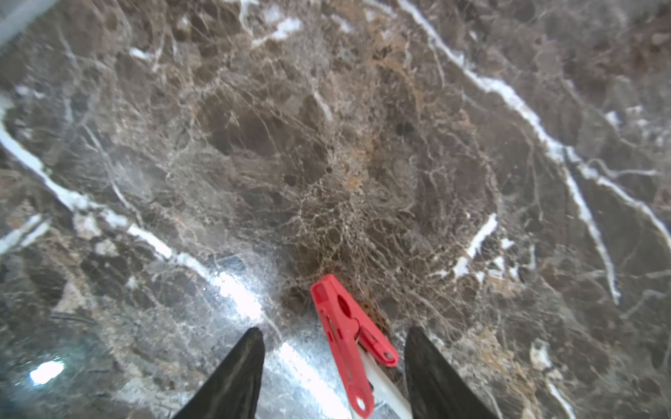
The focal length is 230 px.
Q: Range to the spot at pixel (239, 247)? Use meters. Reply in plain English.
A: The spot at pixel (239, 247) sits 0.121 meters from the camera.
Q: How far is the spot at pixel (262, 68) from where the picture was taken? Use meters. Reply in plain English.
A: From the lens, the spot at pixel (262, 68) is about 0.122 meters away.
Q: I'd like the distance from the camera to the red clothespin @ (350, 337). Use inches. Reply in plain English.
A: Relative to the camera, the red clothespin @ (350, 337) sits at a depth of 4.2 inches.
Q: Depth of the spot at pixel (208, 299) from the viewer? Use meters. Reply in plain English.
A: The camera is separated from the spot at pixel (208, 299) by 0.120 meters.
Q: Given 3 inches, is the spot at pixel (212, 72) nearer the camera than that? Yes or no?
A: No
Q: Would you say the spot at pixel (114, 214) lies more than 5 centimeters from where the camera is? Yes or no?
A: Yes
